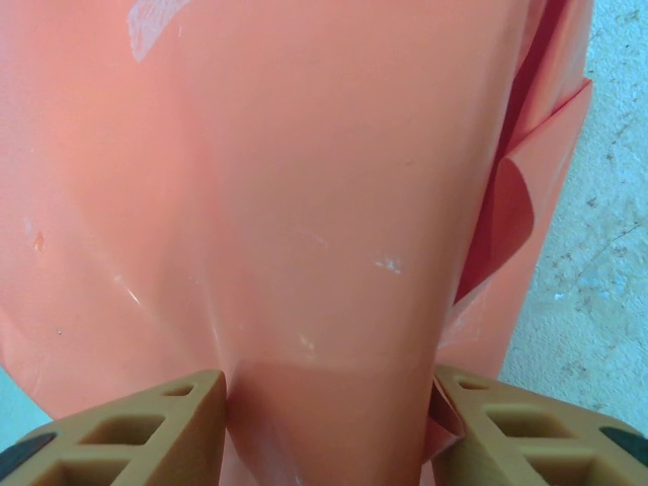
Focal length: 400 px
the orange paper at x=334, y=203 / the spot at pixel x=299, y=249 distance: 11 mm
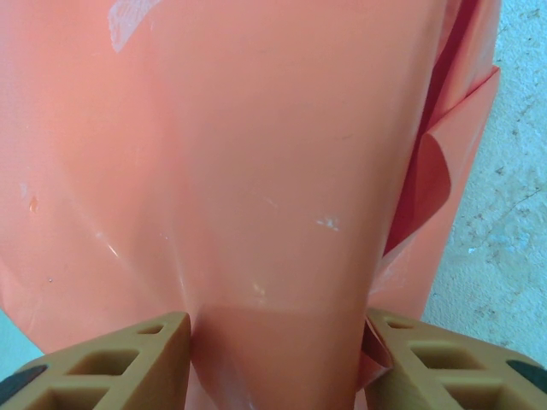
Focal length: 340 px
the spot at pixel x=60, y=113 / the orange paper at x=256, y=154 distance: 94 mm
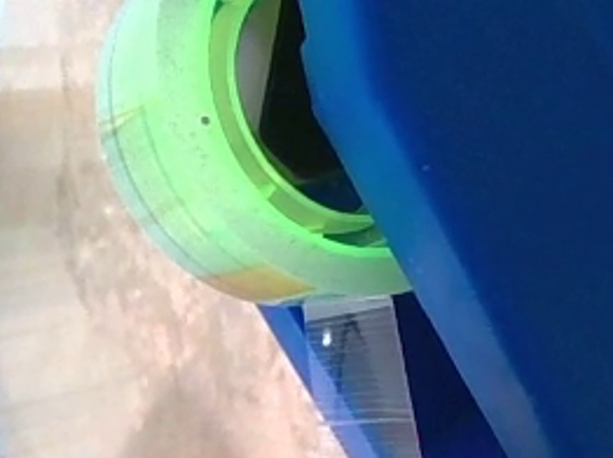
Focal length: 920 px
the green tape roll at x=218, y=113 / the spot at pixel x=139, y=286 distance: 315 mm
